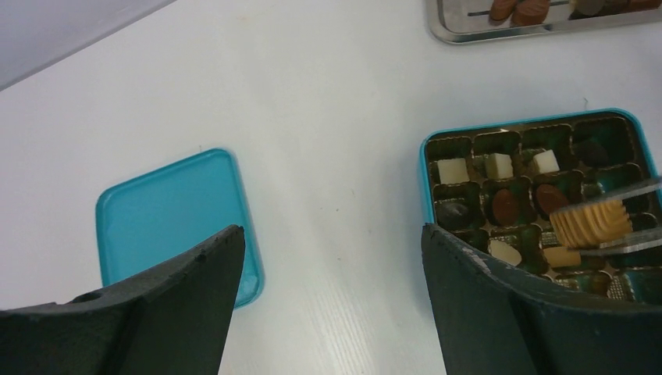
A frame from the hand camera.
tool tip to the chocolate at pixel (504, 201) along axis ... 10.9 centimeters
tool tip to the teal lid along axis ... 15.6 centimeters
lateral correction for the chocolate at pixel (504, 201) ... right
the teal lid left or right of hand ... left
